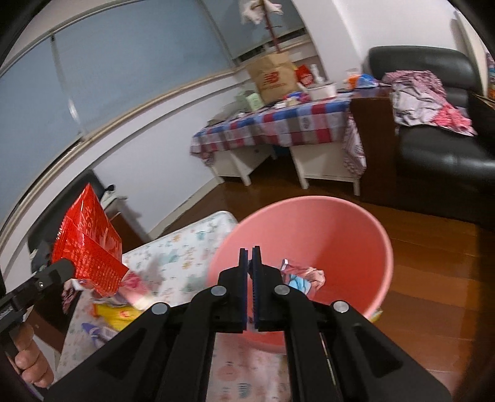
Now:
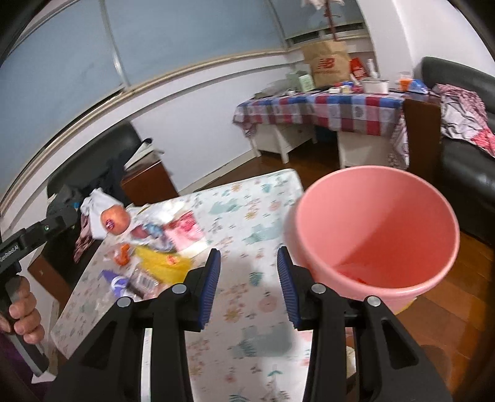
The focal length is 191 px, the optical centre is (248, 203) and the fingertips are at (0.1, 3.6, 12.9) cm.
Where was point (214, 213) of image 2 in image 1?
[160, 264]
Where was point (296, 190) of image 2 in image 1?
[225, 235]
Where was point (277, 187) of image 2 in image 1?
[209, 233]
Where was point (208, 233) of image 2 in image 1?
[155, 284]
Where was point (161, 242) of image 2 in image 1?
[115, 300]
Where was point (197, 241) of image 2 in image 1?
[144, 295]
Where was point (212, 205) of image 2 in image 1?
[158, 256]
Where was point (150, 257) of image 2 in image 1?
[107, 313]
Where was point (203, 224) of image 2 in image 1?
[152, 276]
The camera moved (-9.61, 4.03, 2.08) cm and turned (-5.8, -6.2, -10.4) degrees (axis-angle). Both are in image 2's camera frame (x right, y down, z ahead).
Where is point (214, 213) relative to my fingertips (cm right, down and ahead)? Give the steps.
Same point in image 1: (160, 264)
Lens distortion: too large to triangulate
Depth by eye ≈ 36.4 cm
Right of the camera = (x - centre x) × depth / focal length = (214 - 248) × 36.4 / 191 = -6.5 cm
Down from the camera = (y - centre y) × depth / focal length = (213 - 203) × 36.4 / 191 = 1.9 cm
Offset = (right, down, depth) - fingertips = (-6.5, 1.9, 36.4) - (0.1, 3.6, 12.9) = (-6.6, -1.7, 23.5) cm
Between the fingers? no
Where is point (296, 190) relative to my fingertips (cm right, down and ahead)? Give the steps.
Same point in image 1: (225, 235)
Lens distortion: small
Corrected for the turn = (225, 235) rotated by (5.8, 6.2, 10.4) degrees = (242, 213)
Disparity in x = 242 - 296 = -54 px
Pixels from centre = 242 - 248 = -6 px
Depth = (focal length × move right - pixels from centre × move ahead) / disparity = (191 × (-9.61) - (-6) × 2.08) / (-54) = (-1835.51 - (-12.48)) / (-54) = -1823.03 / (-54) = 33.8 cm
Right of the camera ≈ 8.7 cm
Down from the camera ≈ -2.4 cm
Offset = (right, down, depth) - fingertips = (8.7, -2.4, 33.8) - (0.1, 3.6, 12.9) = (8.6, -6.0, 20.9) cm
Between the fingers? no
